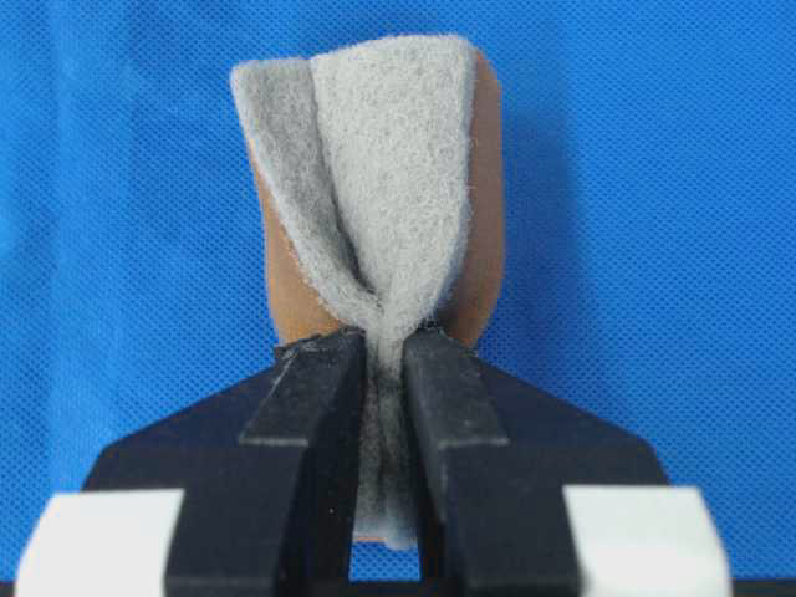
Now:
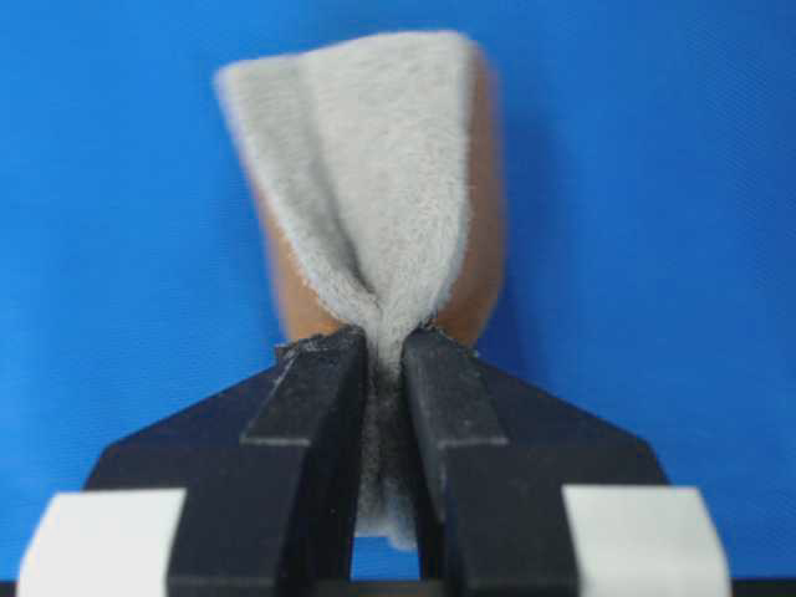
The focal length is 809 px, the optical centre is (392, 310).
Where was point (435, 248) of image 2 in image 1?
moved
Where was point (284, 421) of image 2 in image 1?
on the gripper
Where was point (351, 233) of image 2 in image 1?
moved
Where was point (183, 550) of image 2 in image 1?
on the gripper
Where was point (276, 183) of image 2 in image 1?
moved
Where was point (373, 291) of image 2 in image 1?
moved
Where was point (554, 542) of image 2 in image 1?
on the gripper
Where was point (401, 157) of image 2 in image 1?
moved
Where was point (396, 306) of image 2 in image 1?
moved
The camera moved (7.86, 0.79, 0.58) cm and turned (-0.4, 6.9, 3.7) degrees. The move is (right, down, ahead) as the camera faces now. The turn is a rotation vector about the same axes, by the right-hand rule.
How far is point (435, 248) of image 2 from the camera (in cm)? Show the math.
Match in image 1: it moved, so can't triangulate
Depth by eye ≈ 15.5 cm
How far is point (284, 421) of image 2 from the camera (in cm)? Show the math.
Match in image 1: it moves with the camera, so can't triangulate
Depth by eye ≈ 9.2 cm
